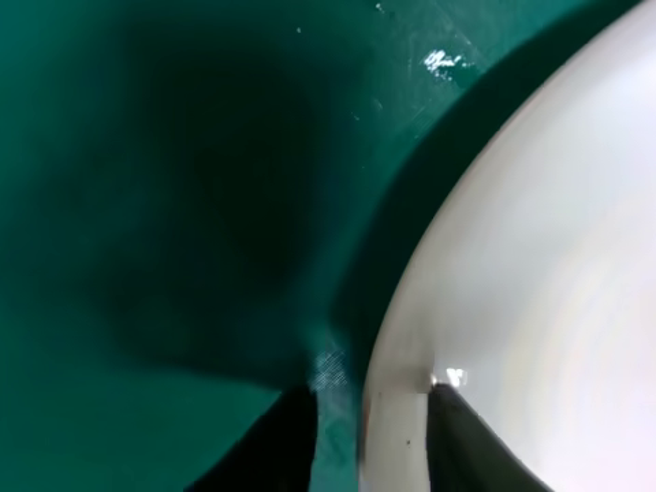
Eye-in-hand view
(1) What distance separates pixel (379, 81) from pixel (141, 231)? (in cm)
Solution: Pixel (141, 231) lies at a distance from pixel (379, 81) of about 5.3 cm.
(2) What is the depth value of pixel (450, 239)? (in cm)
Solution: From where the picture was taken, pixel (450, 239) is about 9.3 cm away.
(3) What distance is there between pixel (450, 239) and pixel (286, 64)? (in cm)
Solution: Taking depth into account, pixel (450, 239) and pixel (286, 64) are 4.7 cm apart.
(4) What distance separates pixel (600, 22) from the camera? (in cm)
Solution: As far as I can tell, pixel (600, 22) is 7.9 cm from the camera.
